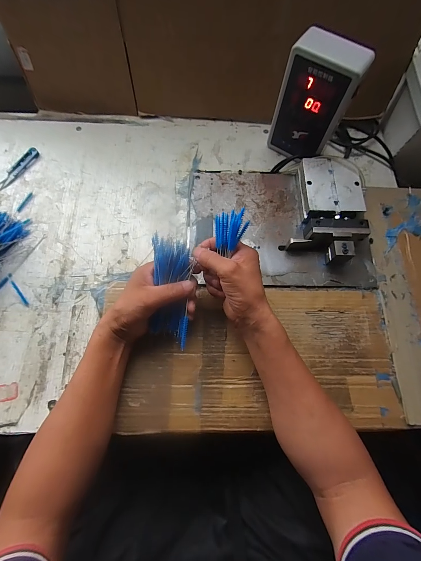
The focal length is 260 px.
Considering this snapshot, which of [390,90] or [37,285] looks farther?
[390,90]

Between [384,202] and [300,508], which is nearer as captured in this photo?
[300,508]

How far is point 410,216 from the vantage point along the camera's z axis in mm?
489

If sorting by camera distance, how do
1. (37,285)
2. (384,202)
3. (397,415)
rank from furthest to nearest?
(384,202) → (37,285) → (397,415)

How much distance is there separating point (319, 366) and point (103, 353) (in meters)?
0.314

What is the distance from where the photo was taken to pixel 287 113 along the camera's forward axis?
46.4 cm

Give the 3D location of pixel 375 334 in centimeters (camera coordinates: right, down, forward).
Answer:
(26.3, 8.6, 41.7)

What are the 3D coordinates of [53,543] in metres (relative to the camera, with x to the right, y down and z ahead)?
(-0.166, 0.278, 0.277)

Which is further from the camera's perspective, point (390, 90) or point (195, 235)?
point (390, 90)

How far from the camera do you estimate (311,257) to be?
0.449 meters

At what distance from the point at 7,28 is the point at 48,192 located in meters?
0.306

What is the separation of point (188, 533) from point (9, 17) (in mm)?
920

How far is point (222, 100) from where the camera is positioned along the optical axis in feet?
1.778

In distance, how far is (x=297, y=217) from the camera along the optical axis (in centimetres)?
47.6

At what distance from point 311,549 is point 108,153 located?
0.750 meters

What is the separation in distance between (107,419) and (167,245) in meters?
0.244

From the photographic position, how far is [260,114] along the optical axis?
55.3cm

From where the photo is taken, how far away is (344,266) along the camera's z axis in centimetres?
44.4

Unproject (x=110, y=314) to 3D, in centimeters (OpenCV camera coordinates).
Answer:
(-13.3, 4.6, 35.0)

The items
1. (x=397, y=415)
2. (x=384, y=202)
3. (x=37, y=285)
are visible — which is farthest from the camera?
(x=384, y=202)

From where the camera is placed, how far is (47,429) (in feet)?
1.021

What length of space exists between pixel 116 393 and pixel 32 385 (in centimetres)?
13.2

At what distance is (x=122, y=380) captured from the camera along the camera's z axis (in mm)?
369
